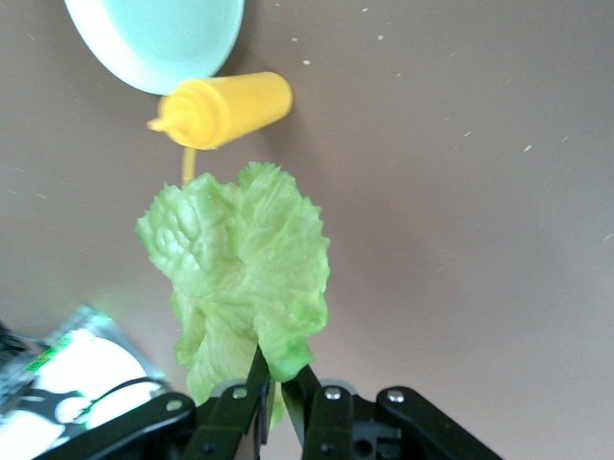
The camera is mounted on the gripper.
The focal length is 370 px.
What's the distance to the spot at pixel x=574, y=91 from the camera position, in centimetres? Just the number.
29.9

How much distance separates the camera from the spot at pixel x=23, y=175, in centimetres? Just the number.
53.6

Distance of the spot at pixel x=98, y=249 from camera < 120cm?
Yes.

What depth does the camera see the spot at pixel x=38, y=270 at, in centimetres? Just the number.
62.3

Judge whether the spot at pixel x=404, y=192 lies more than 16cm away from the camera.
Yes.

